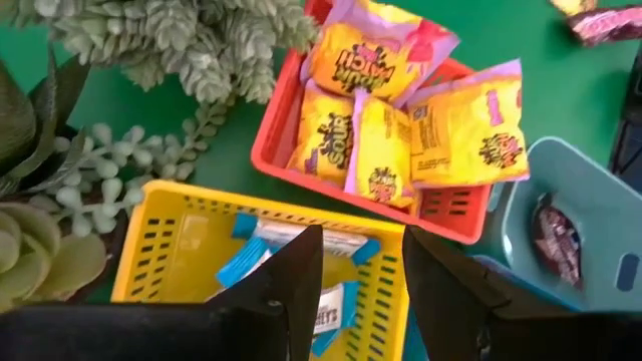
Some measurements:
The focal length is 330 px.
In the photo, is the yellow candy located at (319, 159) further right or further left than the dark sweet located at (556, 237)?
Left
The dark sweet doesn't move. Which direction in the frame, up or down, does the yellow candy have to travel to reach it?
Down
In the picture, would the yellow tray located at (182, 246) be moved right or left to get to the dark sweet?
Right
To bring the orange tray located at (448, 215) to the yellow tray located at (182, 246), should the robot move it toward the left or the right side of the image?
Left
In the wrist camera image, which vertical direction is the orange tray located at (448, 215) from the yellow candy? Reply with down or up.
Down
